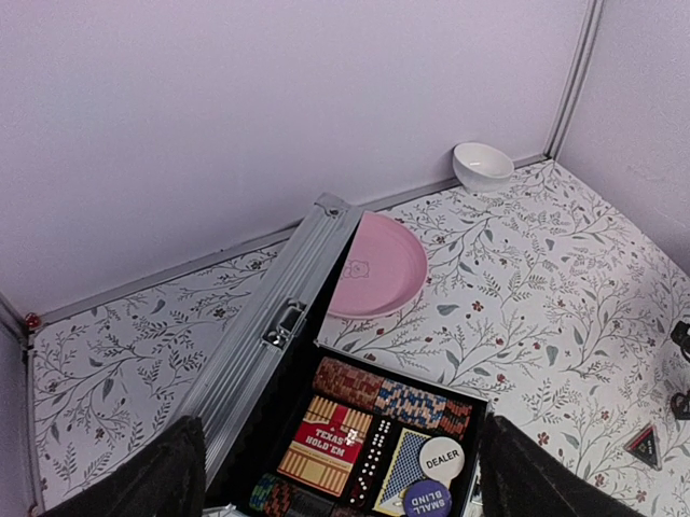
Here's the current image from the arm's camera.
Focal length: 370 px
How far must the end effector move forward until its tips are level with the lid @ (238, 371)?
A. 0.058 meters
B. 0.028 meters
A. 0.058 meters

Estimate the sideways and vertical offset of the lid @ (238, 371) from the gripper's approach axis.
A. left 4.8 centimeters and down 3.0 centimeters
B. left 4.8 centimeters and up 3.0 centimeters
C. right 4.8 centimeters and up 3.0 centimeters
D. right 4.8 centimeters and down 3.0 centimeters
A. left 4.8 centimeters and down 3.0 centimeters

